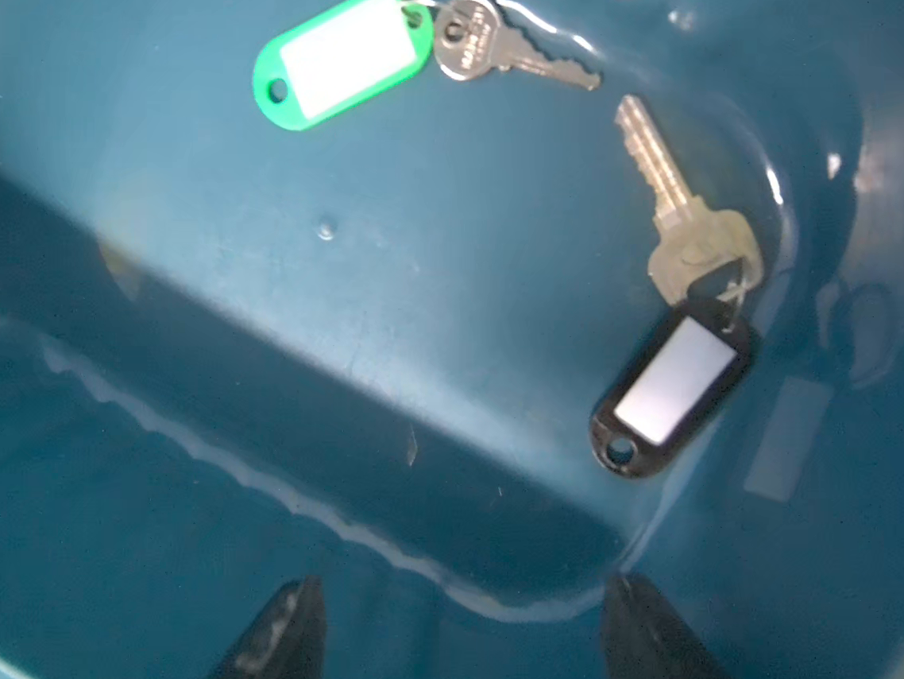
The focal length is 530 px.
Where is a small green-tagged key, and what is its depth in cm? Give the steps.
Location: (359, 49)
Edge pixels: (256, 102), (430, 12)
Size in the image = sqrt((430 - 256)^2 + (102 - 12)^2) = 196 px
Actual size: about 4.9 cm
Distance = focal length * actual size / size in the image = 530 * 4.9 / 196 = 13.2 cm
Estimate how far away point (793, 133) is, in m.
0.121
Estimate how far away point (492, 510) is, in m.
0.145
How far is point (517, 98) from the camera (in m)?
0.133
